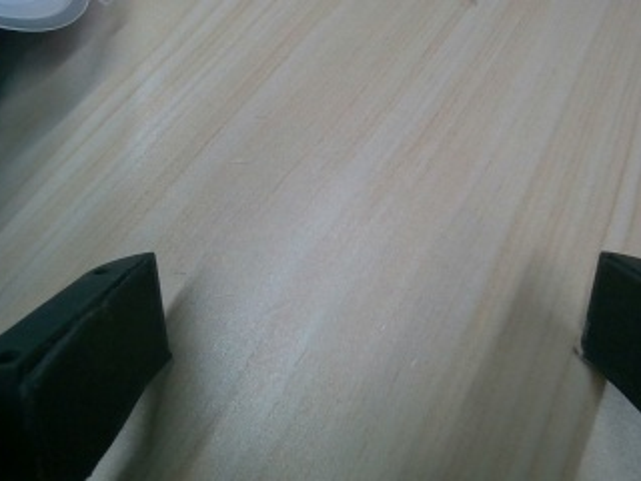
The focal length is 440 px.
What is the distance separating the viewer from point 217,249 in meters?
0.108

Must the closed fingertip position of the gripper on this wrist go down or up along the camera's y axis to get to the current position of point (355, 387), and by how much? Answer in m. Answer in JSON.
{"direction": "down", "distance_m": 0.024}

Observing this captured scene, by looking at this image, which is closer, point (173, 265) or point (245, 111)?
point (173, 265)

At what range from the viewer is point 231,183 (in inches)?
4.60

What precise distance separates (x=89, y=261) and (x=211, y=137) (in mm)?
46

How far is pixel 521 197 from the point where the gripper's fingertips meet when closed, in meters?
0.046

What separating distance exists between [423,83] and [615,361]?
92 mm

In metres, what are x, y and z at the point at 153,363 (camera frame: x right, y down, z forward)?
(-0.032, 0.023, 0.083)

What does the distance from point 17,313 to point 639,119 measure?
0.575 ft

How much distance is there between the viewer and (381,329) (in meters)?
0.099

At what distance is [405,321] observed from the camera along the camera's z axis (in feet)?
0.327

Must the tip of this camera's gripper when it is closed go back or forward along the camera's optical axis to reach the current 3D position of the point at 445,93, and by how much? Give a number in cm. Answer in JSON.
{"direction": "forward", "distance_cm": 1.8}

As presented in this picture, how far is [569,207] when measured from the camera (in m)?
0.113

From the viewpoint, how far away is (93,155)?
0.121m

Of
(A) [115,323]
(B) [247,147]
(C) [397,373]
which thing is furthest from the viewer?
(B) [247,147]

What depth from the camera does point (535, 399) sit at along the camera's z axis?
9.2cm

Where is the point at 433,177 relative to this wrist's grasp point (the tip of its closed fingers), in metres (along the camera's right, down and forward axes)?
(0.018, -0.025, 0.004)

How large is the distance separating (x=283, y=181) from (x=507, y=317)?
66 mm

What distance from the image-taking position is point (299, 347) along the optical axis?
97mm

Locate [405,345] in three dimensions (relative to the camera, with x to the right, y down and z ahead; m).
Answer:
(0.019, 0.024, 0.097)

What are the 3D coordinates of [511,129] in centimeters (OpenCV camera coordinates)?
(5.6, -3.2, 12.5)

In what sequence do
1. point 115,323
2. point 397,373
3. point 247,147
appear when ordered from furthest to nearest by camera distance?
point 247,147 → point 397,373 → point 115,323

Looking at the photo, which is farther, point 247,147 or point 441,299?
point 247,147

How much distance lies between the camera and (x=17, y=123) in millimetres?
127

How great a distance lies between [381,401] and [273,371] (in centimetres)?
2.4

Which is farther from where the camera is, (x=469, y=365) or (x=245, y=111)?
(x=245, y=111)
